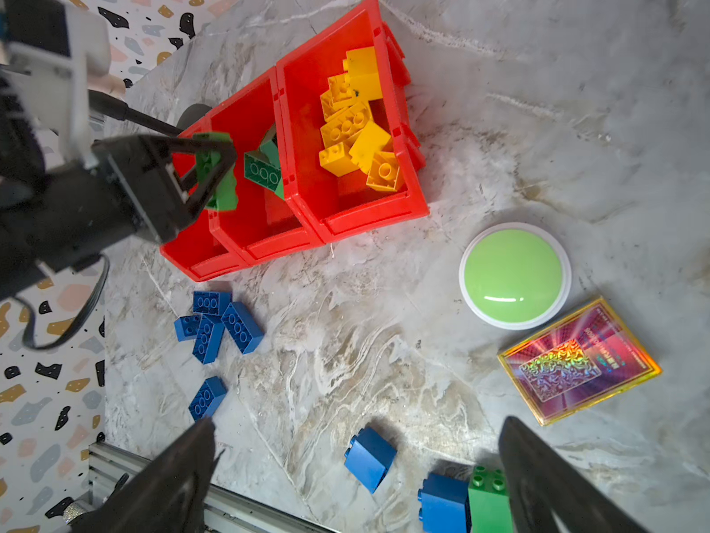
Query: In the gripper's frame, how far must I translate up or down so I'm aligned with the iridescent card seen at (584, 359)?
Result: Down by 0.074 m
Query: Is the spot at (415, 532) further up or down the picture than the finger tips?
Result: Down
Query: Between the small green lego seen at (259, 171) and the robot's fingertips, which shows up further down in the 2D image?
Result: The robot's fingertips
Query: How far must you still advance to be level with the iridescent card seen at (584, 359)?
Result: 0.107 m
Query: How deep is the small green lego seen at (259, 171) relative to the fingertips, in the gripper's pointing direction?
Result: 0.334 m
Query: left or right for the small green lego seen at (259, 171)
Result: Left
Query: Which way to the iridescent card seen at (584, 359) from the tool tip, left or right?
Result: Right
